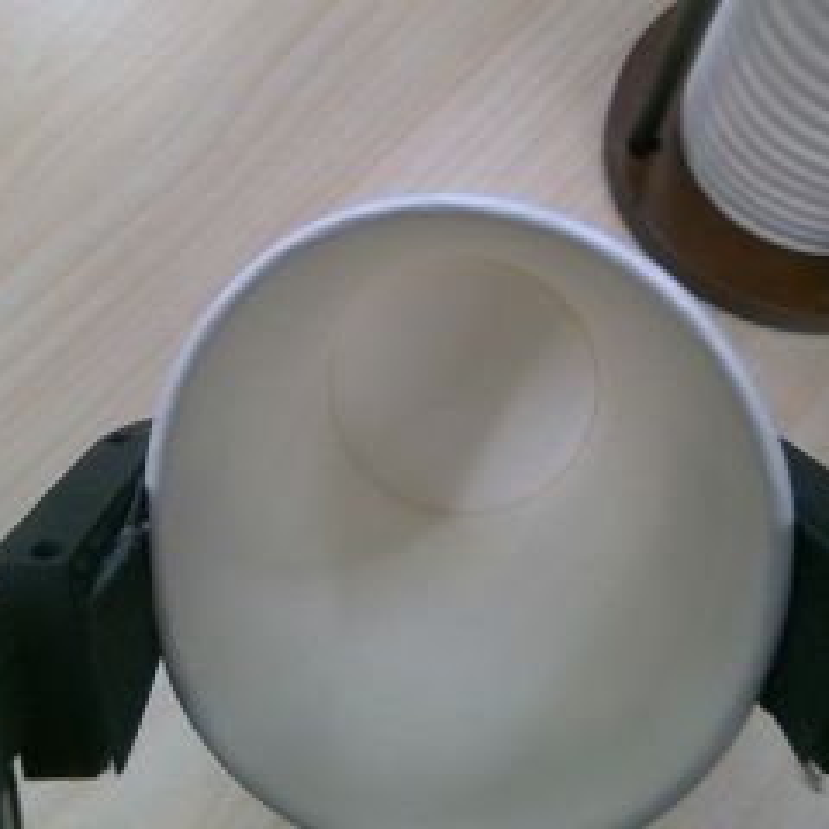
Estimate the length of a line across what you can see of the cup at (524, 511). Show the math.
True size ~ 6.5 cm
Opposite edges: (153, 511), (792, 511)
Apparent size = 792 - 153 = 639 px
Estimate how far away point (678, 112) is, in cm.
19.6
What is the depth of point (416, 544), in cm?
11.7
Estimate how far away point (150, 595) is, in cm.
8.1
